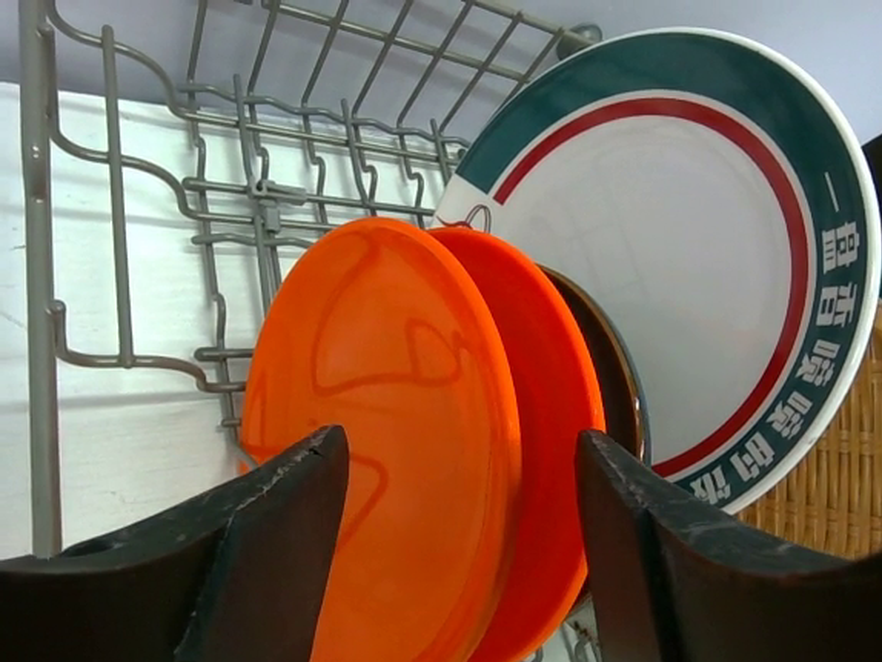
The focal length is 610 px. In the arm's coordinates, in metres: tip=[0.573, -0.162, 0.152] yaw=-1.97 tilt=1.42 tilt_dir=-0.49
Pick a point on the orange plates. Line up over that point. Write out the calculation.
Orange plates: at (384, 461)
Where the gripper would land: (406, 478)
Error right in the picture ~ -0.003 m
Error up in the picture ~ 0.009 m
Picture right, in the arm's axes = (cos(yaw), sin(yaw)) = (cos(-1.97), sin(-1.97)) = (-0.389, -0.921)
Picture up, in the arm's axes = (-sin(yaw), cos(yaw)) = (0.921, -0.389)
Move = error right * picture right + error up * picture up = -0.003 * (-0.389, -0.921) + 0.009 * (0.921, -0.389) = (0.009, -0.001) m
Goal = tip + move = (0.573, -0.162) + (0.009, -0.001) = (0.582, -0.163) m
Distance to move = sqrt(0.009**2 + (-0.001)**2) = 0.009 m
Already lined up (within 0.02 m)? 0.009 < 0.02, so yes
